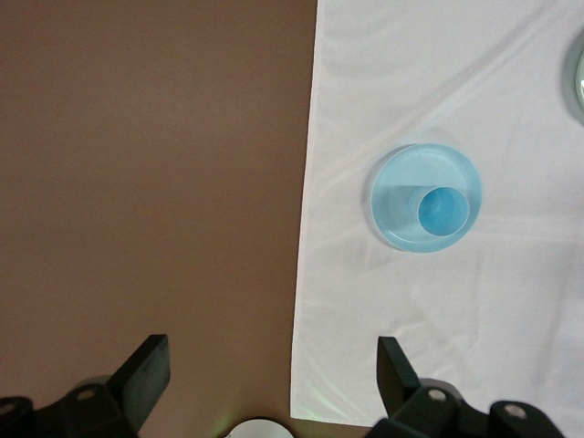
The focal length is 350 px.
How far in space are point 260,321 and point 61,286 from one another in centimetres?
37.2

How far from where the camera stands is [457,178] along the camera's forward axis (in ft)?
1.931

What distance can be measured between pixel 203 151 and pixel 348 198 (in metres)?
0.256

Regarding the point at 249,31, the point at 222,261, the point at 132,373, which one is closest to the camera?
the point at 132,373

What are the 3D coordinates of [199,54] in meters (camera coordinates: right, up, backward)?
(-0.152, 0.268, -0.559)

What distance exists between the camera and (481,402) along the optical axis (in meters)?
0.678

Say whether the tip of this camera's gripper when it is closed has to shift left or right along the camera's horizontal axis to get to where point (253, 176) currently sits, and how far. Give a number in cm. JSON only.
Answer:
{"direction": "left", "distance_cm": 6.0}

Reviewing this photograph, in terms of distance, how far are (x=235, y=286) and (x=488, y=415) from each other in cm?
56.8

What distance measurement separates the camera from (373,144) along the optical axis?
1.911 ft

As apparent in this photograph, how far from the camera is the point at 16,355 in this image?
67.6cm

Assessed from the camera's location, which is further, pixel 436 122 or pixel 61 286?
pixel 61 286

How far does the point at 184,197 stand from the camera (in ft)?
1.994

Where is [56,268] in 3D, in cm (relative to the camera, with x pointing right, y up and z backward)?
(-43.5, -8.3, -63.8)

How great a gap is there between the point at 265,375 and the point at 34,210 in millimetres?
515

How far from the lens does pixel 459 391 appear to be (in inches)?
26.50

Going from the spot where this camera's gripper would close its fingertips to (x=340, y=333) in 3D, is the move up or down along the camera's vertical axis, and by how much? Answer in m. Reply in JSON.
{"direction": "down", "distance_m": 0.143}

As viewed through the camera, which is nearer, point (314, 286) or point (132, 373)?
point (132, 373)

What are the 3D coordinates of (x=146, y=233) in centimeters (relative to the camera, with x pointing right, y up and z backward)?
(-26.2, -1.8, -62.2)

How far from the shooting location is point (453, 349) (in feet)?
2.151

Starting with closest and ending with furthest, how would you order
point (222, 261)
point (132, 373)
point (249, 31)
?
point (132, 373), point (249, 31), point (222, 261)

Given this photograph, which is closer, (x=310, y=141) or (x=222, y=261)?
(x=310, y=141)

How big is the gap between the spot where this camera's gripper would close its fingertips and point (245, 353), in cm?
54.3

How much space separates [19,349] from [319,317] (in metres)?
0.579

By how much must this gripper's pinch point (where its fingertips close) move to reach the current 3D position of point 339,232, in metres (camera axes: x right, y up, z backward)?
(0.088, 0.046, -0.450)

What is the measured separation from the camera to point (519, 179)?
0.589 metres

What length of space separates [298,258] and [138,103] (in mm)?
373

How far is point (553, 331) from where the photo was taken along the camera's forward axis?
644 millimetres
